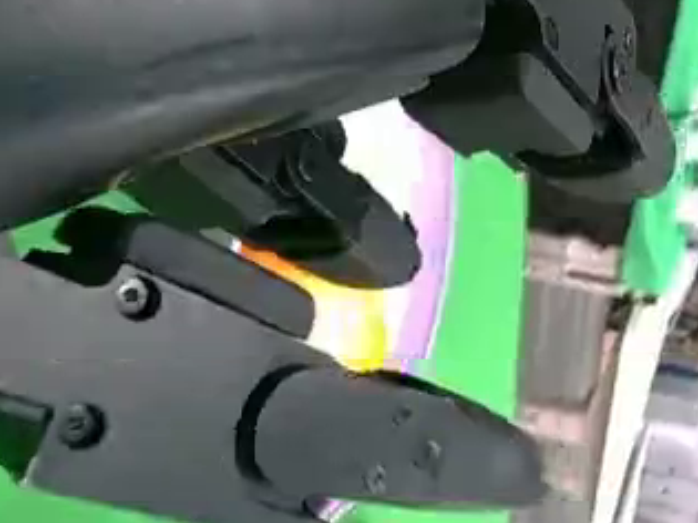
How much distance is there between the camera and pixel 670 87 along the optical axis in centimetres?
99.2

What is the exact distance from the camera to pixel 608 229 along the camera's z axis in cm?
112.7

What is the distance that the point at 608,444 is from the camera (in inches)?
52.70

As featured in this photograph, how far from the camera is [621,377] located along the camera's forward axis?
51.05 inches

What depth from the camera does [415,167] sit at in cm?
40.9

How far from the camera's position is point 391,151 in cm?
39.0
